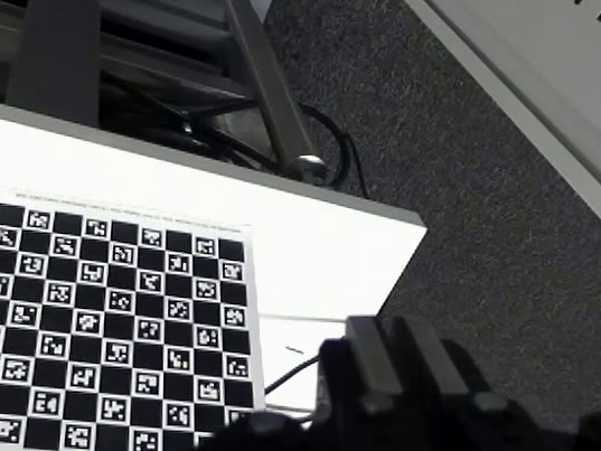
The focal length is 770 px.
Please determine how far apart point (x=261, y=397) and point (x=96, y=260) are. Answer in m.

0.149

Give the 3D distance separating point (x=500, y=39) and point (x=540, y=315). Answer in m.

1.267

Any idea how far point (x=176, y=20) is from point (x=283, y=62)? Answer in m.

0.240

